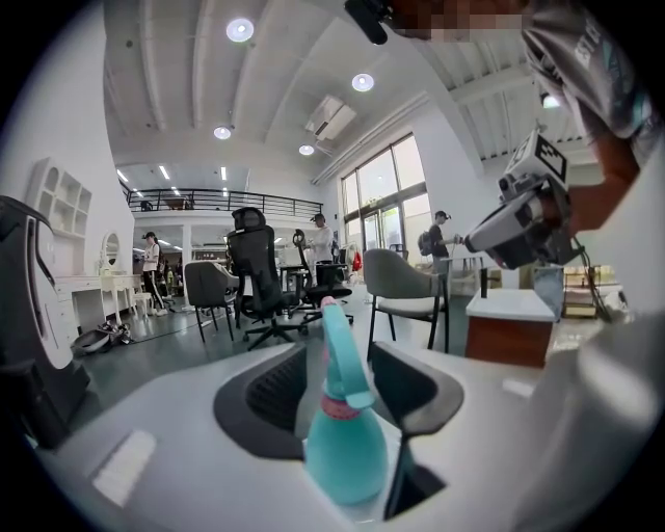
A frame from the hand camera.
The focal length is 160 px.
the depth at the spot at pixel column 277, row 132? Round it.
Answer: Roughly 4.58 m from the viewpoint.
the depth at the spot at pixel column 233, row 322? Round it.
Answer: Roughly 1.89 m from the viewpoint.
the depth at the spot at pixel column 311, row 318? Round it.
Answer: Roughly 1.81 m from the viewpoint.
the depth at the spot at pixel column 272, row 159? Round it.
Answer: Roughly 5.47 m from the viewpoint.
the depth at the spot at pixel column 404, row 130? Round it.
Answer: Roughly 3.49 m from the viewpoint.
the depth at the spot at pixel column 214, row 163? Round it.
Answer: Roughly 4.32 m from the viewpoint.
